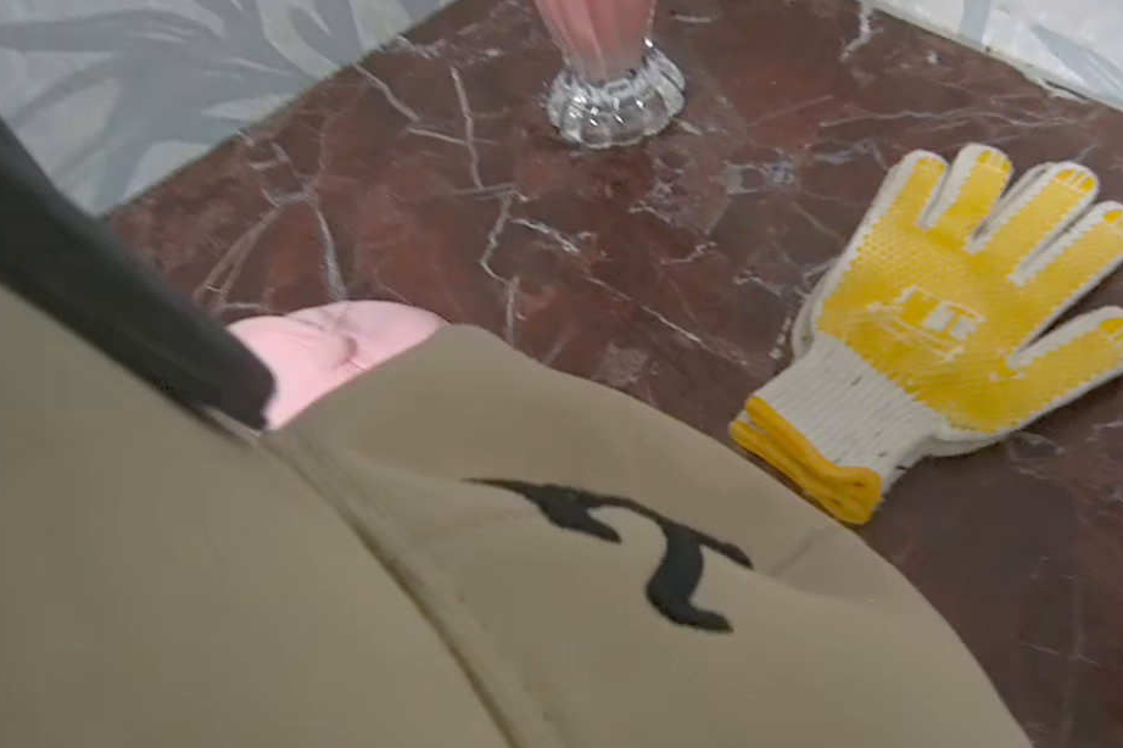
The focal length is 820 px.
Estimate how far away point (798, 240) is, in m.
0.47
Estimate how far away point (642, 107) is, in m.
0.53
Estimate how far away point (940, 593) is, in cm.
35.0
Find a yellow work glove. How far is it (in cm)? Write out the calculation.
Pixel: (932, 363)
Edges: (836, 263), (1057, 405)
Size in the image = sqrt((1057 - 836)**2 + (405 - 263)**2) = 263 px
Physical size ~ 12.8 cm
Distance = focal length * physical size / size in the image = 820 * 12.8 / 263 = 39.9 cm
